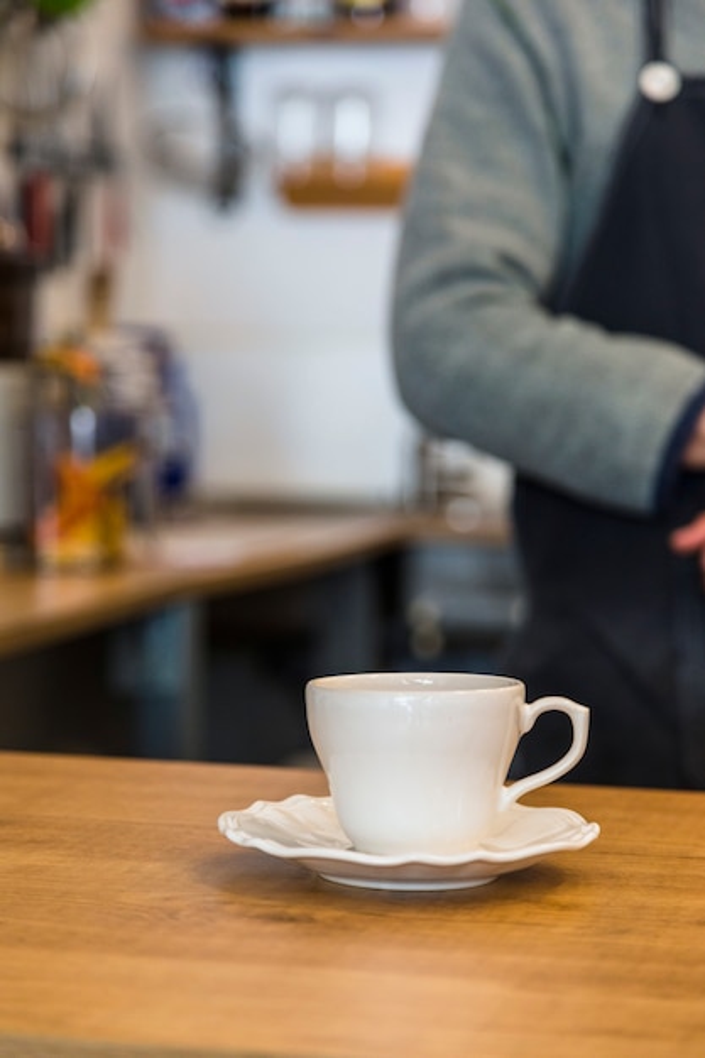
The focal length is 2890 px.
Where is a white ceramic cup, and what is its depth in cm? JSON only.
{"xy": [428, 754], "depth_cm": 118.9}
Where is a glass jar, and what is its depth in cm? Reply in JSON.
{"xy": [85, 465], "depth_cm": 259.5}
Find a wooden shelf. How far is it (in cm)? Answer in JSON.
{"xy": [291, 32], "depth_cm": 382.5}
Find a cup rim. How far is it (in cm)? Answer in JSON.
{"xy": [415, 683], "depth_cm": 123.4}
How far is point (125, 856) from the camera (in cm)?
123.9
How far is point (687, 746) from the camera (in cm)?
172.8
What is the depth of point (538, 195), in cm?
176.9
